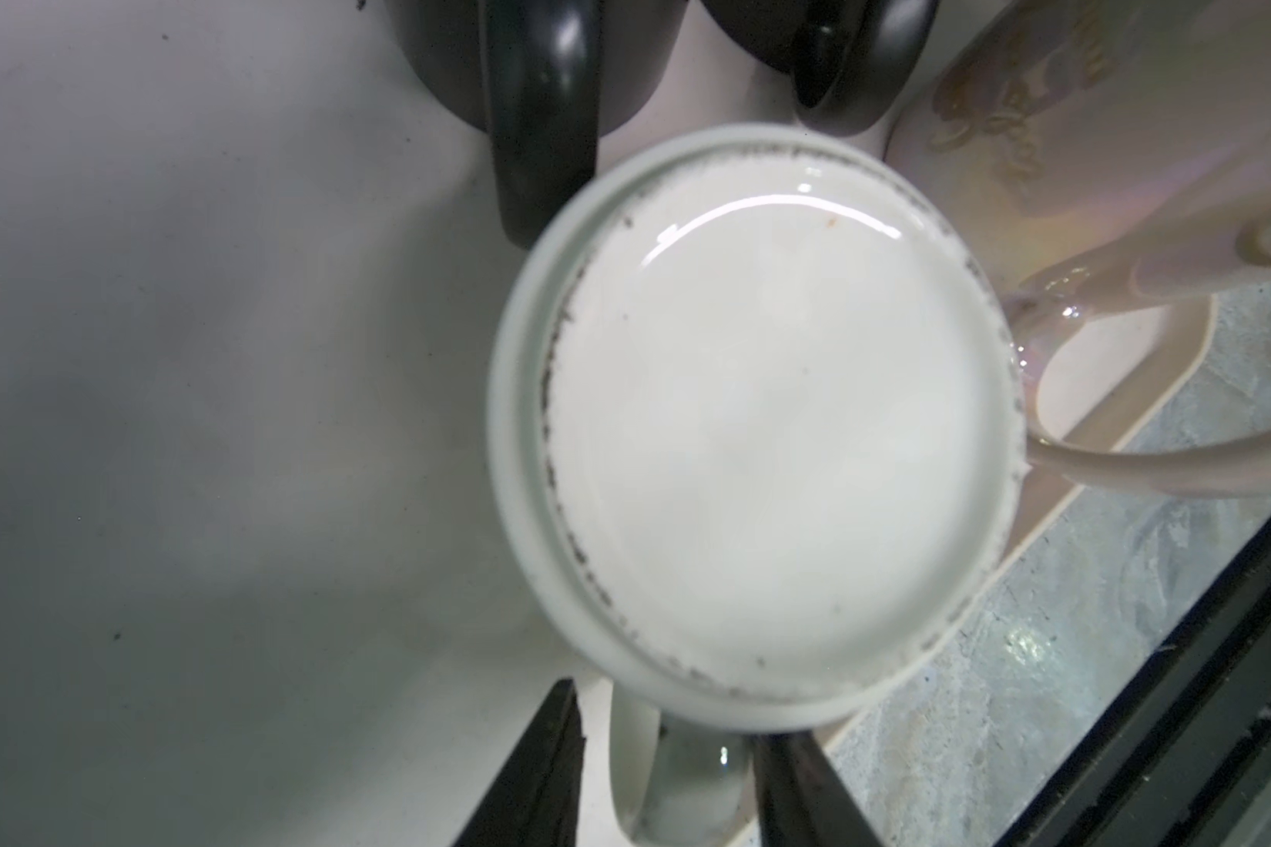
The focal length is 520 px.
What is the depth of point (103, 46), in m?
0.126
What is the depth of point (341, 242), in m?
0.134
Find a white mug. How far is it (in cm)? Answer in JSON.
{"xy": [742, 429], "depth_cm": 7.0}
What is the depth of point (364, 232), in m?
0.136
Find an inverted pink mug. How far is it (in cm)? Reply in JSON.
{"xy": [1134, 132], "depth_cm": 10.2}
